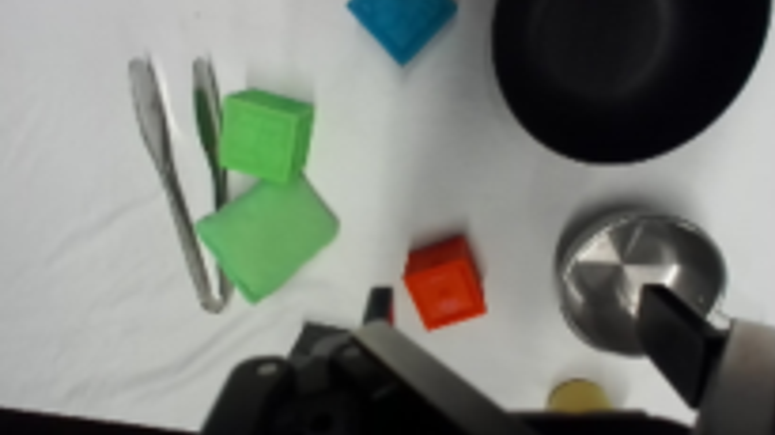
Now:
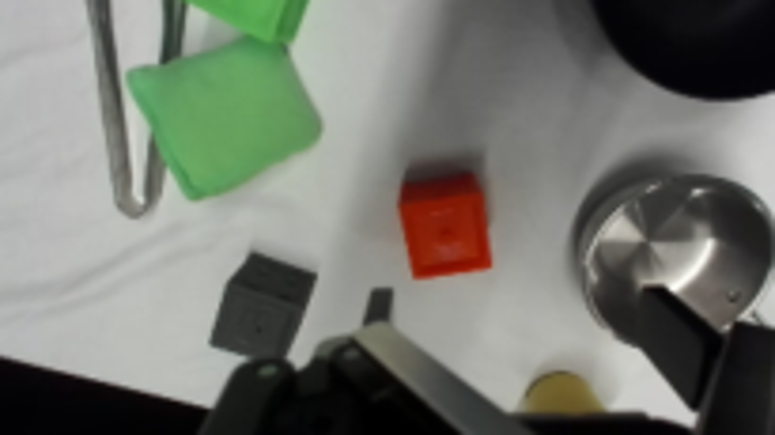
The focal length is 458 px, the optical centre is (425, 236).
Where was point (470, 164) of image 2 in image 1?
[460, 229]
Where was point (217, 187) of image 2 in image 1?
[269, 289]
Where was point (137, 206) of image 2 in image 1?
[217, 302]
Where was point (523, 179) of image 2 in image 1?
[504, 233]
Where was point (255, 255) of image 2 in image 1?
[308, 323]
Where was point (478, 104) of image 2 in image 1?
[454, 183]
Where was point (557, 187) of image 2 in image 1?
[534, 234]
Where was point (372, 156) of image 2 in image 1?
[381, 237]
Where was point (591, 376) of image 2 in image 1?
[601, 379]
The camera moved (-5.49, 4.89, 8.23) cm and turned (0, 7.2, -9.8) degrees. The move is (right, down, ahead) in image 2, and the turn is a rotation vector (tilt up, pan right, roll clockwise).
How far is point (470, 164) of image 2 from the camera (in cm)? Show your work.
Same point in image 1: (460, 229)
Lens distortion: small
Corrected for the turn = (460, 229) rotated by (0, -7.2, 9.8) degrees = (403, 230)
Shift in x = 403 - 470 = -67 px
Pixels from centre = 403 - 425 = -22 px
Depth = (focal length * move right - pixels from centre * move ahead) / shift = (458 * (-5.49) - (-22) * 8.23) / (-67) = (-2514.42 - (-181.06)) / (-67) = -2333.36 / (-67) = 34.8 cm
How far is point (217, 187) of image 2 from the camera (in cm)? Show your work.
Same point in image 1: (269, 289)
Lens distortion: small
Corrected for the turn = (269, 289) rotated by (0, -7.2, 9.8) degrees = (194, 258)
Shift in y = 258 - 187 = 71 px
Pixels from centre = 258 - 236 = 22 px
Depth = (focal length * move down - pixels from centre * move ahead) / shift = (458 * 4.89 - 22 * 8.23) / 71 = (2239.62 - 181.06) / 71 = 2058.56 / 71 = 29.0 cm
